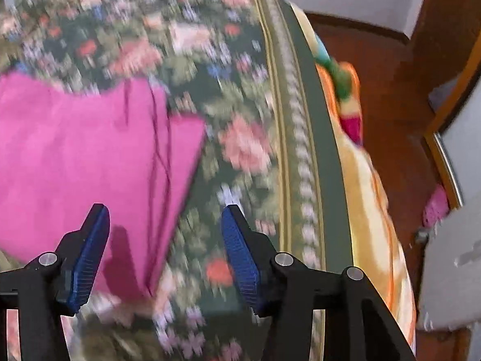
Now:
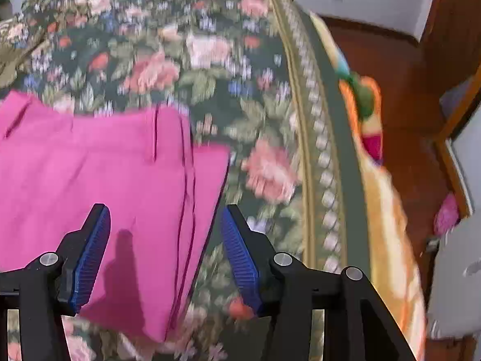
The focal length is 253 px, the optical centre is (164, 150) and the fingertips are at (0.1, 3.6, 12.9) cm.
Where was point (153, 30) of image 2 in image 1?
[139, 20]
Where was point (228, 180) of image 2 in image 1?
[205, 152]
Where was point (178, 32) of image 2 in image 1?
[162, 20]
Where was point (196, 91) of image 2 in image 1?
[177, 73]
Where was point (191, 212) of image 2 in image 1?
[165, 175]
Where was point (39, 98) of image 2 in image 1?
[29, 81]
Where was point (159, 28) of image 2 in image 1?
[144, 17]
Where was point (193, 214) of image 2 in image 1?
[168, 178]
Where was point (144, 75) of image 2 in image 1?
[128, 60]
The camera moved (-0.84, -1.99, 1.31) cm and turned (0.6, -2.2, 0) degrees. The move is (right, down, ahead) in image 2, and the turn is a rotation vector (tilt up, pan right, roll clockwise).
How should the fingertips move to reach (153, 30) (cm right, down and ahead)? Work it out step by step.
In image 1: (139, 20)
Lens distortion: too large to triangulate
Depth ≈ 29.3 cm
Right of the camera ≈ -1.4 cm
Down from the camera ≈ -15.0 cm
From the fingertips = (right, down, depth) − fingertips = (-1.4, -15.0, 29.3) − (0.1, 3.6, 12.9) = (-1.5, -18.6, 16.4) cm
Would the fingertips close on that exact spot? no
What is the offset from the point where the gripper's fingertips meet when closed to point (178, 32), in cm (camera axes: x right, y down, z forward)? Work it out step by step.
In image 1: (162, 20)
Lens distortion: too large to triangulate
Depth ≈ 28.6 cm
Right of the camera ≈ 1.8 cm
Down from the camera ≈ -14.5 cm
From the fingertips = (right, down, depth) − fingertips = (1.8, -14.5, 28.6) − (0.1, 3.6, 12.9) = (1.7, -18.1, 15.7) cm
Would the fingertips close on that exact spot? no
